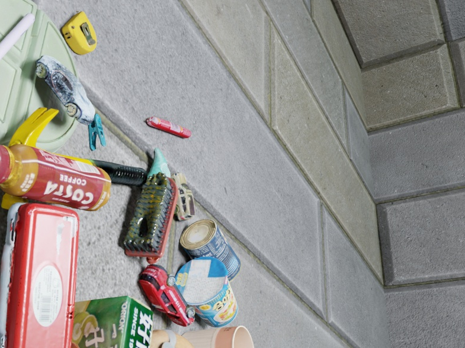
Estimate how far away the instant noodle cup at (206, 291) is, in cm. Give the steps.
Opposite edges: (192, 259), (225, 325)
Actual size parallel to the image plane ≈ 13.1 cm
Size in the image = √((225 − 192)² + (325 − 259)²) = 74 px
Focal length ≈ 540 px
Depth = focal length × actual size ÷ size in the image = 540 × 13.1 ÷ 74 = 95.6 cm
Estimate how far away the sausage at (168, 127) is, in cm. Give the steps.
Opposite edges: (146, 119), (191, 134)
Actual size parallel to the image plane ≈ 9.0 cm
Size in the image = √((191 − 146)² + (134 − 119)²) = 47 px
Depth = focal length × actual size ÷ size in the image = 540 × 9.0 ÷ 47 = 103.4 cm
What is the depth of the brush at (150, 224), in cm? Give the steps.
Opposite edges: (163, 173), (134, 256)
Actual size parallel to the image plane ≈ 14.1 cm
Size in the image = √((163 − 134)² + (256 − 173)²) = 88 px
Depth = focal length × actual size ÷ size in the image = 540 × 14.1 ÷ 88 = 86.5 cm
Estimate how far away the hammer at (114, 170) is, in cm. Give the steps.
Opposite edges: (1, 198), (146, 172)
Actual size parallel to the image plane ≈ 20.5 cm
Size in the image = √((146 − 1)² + (198 − 172)²) = 147 px
Depth = focal length × actual size ÷ size in the image = 540 × 20.5 ÷ 147 = 75.3 cm
